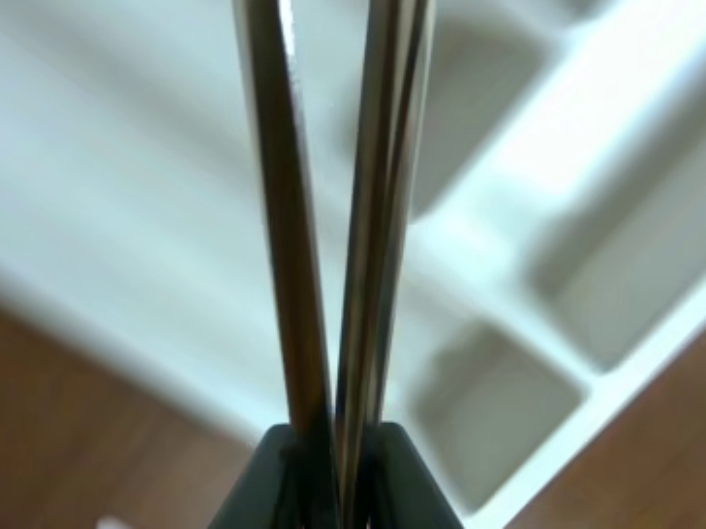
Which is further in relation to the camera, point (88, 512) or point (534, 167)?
point (88, 512)

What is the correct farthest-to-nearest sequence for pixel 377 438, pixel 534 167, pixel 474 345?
1. pixel 474 345
2. pixel 534 167
3. pixel 377 438

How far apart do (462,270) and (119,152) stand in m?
0.148

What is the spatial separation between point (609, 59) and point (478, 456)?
0.169 metres

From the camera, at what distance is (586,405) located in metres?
0.242

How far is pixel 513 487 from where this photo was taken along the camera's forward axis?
0.811 ft

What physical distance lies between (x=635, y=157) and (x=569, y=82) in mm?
45

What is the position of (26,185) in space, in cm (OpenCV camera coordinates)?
(-12.7, -3.1, 24.0)

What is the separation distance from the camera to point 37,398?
0.271 metres

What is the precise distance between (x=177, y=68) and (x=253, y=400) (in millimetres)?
147

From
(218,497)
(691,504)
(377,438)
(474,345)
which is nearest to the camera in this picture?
(377,438)

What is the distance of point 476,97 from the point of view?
0.209 m

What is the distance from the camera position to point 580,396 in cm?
24.4

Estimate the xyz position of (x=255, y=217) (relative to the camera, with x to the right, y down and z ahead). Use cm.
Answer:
(-4.1, -1.9, 26.1)

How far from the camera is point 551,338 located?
262 millimetres

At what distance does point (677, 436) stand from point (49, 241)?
314 mm

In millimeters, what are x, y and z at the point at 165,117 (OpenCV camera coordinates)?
(-73, -57, 241)

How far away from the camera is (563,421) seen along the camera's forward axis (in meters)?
0.244

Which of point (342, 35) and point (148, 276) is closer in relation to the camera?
point (342, 35)

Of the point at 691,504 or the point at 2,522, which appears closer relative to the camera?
the point at 2,522

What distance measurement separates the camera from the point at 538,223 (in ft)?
0.882

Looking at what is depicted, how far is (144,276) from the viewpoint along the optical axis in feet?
0.855

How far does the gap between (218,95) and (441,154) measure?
0.297 feet
